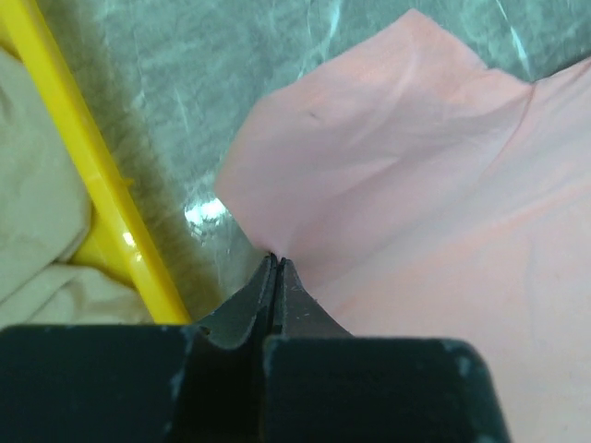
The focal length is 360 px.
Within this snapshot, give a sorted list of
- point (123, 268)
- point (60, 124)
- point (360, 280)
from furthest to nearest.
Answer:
point (360, 280) → point (123, 268) → point (60, 124)

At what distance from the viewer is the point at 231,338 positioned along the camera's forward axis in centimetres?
7.0

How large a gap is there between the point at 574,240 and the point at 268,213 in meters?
0.227

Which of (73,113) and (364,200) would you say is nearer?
(73,113)

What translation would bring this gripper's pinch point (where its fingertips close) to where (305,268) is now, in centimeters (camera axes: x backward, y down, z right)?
(-10.4, 1.3, 1.4)

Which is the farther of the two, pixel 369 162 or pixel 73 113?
pixel 369 162

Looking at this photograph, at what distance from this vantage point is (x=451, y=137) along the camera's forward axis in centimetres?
24.7

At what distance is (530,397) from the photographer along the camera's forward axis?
277 millimetres

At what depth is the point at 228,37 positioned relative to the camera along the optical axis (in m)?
0.235

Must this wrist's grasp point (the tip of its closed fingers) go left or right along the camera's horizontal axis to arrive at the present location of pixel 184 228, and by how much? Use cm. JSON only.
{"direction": "left", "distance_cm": 6.8}

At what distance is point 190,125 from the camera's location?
0.237 meters

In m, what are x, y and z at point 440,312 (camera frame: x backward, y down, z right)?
(-0.263, 0.065, 0.107)

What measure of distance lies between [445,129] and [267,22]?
13.9 centimetres

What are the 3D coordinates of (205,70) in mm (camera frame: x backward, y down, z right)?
(-235, -100, -58)

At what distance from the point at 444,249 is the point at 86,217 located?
24.1cm

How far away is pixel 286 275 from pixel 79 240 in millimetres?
167

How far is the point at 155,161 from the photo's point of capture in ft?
0.777

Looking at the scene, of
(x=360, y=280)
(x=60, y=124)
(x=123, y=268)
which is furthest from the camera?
(x=360, y=280)

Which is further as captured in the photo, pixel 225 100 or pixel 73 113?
pixel 225 100

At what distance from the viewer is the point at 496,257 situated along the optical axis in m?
0.263

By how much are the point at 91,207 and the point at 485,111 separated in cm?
26.8

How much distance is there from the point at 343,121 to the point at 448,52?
88mm

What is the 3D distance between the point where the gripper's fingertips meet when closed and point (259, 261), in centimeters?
10.2

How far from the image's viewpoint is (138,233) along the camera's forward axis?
0.614 feet

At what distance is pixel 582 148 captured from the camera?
0.835 ft

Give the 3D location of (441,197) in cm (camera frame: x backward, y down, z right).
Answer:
(-25.3, -1.8, 10.4)

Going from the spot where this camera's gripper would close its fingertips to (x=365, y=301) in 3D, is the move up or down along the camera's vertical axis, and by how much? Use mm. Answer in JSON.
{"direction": "down", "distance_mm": 38}
